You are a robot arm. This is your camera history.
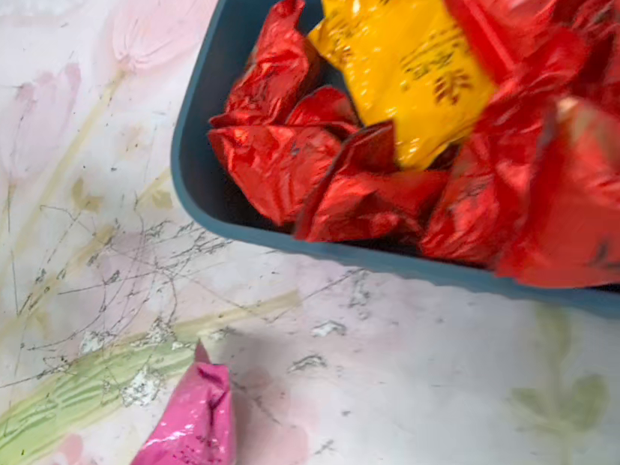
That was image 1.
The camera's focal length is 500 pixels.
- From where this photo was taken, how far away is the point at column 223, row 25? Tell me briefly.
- Somewhere near 26.4 centimetres.
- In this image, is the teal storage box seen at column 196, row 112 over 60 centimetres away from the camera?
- no
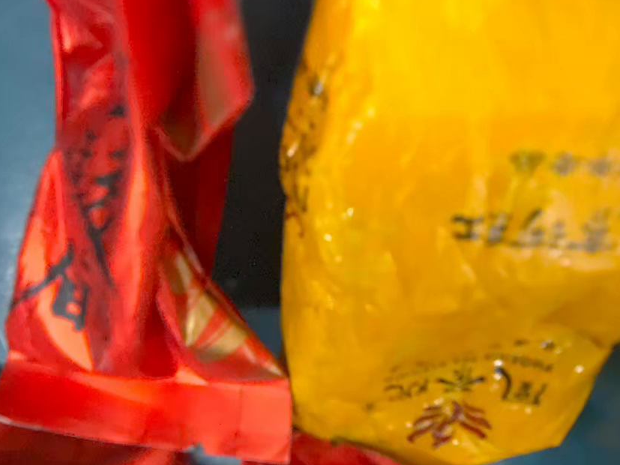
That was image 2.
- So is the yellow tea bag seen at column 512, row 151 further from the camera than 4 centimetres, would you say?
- yes
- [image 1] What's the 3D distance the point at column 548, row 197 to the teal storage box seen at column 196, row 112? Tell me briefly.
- About 17.3 centimetres, straight-line.
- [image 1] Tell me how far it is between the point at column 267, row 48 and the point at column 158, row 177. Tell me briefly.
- About 12.4 centimetres, straight-line.
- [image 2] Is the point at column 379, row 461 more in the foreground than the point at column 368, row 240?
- no
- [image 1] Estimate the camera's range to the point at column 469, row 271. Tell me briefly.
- It's roughly 17.5 centimetres from the lens.
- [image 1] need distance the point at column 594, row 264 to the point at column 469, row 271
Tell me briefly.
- Somewhere around 4.1 centimetres.
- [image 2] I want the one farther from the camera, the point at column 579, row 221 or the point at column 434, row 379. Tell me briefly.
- The point at column 434, row 379, it's more distant.
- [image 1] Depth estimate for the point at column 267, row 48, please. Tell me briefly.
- 26.0 centimetres or so.
